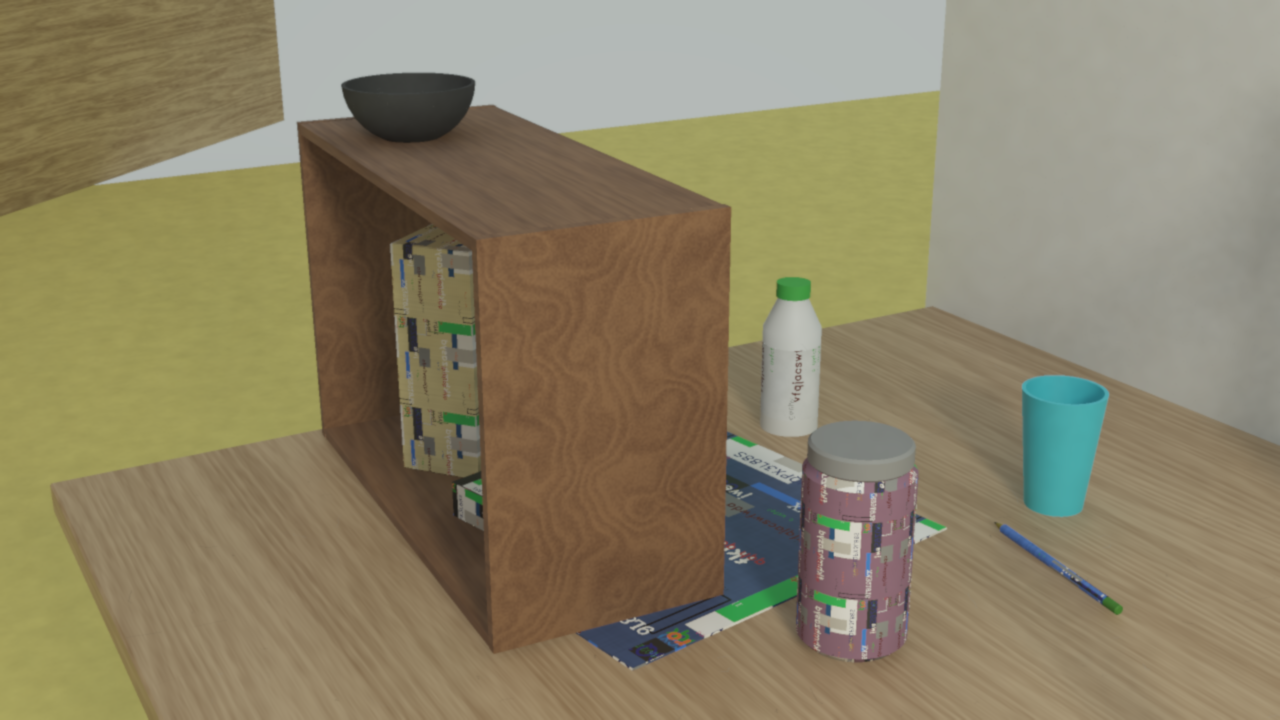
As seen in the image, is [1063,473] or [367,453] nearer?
[1063,473]

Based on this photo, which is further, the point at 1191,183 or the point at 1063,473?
the point at 1191,183

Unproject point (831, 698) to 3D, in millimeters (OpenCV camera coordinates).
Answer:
(118, 209, 903)

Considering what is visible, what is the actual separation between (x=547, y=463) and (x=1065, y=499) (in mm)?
444

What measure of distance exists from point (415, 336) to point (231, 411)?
209.7cm

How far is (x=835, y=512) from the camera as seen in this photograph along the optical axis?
2.968 feet

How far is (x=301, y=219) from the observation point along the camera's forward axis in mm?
4663

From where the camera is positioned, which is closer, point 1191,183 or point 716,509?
point 716,509

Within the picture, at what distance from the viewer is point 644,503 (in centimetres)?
96.7

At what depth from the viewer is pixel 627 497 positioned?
3.148 ft

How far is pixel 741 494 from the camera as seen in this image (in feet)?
3.856

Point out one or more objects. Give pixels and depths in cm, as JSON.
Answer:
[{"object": "box", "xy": [436, 352], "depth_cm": 115.6}, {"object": "cup", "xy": [1060, 441], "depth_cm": 111.2}]

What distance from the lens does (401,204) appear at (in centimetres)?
125.2

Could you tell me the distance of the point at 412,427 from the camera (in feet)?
3.899

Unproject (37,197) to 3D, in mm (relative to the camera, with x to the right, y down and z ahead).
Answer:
(-2002, -540, 4856)

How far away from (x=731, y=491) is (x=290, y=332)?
2.620 metres

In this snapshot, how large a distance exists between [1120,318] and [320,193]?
2.485ft

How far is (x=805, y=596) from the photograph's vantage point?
0.943m
